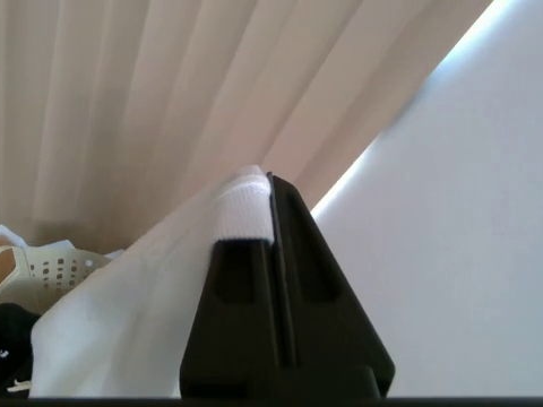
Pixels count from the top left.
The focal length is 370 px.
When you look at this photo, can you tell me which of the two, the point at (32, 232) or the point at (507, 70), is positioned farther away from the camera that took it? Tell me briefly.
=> That's the point at (32, 232).
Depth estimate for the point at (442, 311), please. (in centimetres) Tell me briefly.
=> Depth: 70.6cm.
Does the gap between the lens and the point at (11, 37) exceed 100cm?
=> No
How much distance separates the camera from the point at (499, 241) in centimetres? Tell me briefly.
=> About 64.8cm from the camera.
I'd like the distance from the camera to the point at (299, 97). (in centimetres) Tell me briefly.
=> The depth is 85.1cm.
